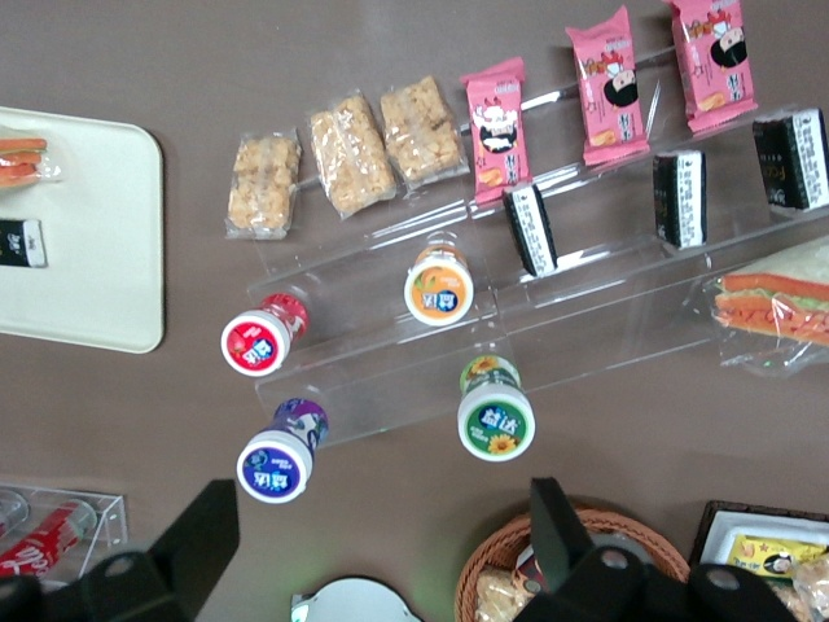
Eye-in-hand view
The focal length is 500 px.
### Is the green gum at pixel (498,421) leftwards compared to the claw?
Nope.

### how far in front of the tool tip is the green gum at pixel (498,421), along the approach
Around 7.7 in.

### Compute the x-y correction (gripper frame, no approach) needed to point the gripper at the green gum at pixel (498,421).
Right 2.5 in / down 2.0 in.

